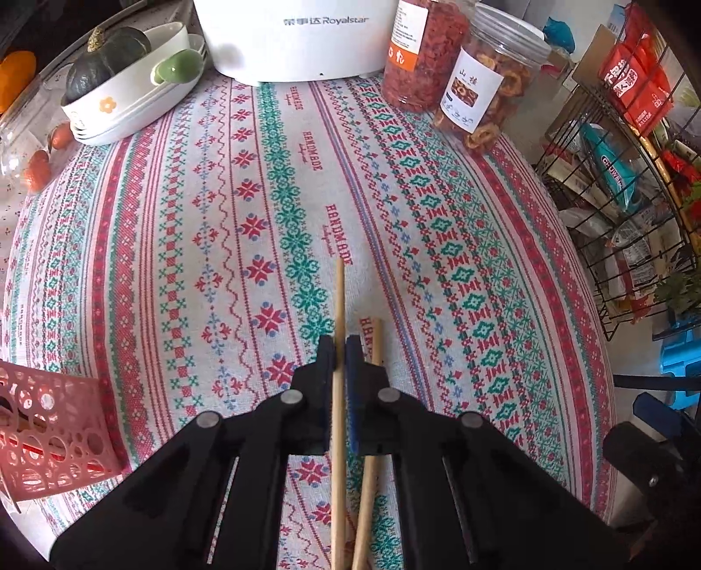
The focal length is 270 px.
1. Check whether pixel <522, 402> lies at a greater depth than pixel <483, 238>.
No.
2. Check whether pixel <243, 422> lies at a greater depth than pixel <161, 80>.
No.
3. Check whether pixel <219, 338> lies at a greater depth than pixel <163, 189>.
No.
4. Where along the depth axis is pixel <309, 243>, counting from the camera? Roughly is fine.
Around 0.15 m.
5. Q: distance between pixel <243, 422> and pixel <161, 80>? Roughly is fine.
Close to 0.25 m.
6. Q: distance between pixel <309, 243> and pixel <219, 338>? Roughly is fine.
About 0.07 m apart.
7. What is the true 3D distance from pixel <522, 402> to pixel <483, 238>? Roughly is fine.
Straight line: 0.11 m.
